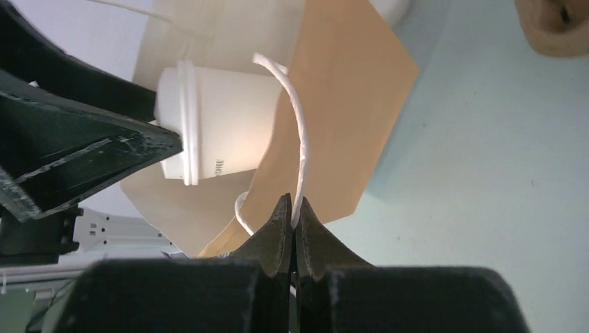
Of the pair point (x=325, y=108) and point (x=148, y=114), the one farther out is point (x=148, y=114).
The depth of point (x=170, y=251) is 0.534m.
By my estimate, point (x=57, y=257) is 0.380m from the camera.
Point (x=59, y=159) is at a depth of 0.155m.
The distance between the lens and point (x=20, y=212) is 0.148m.
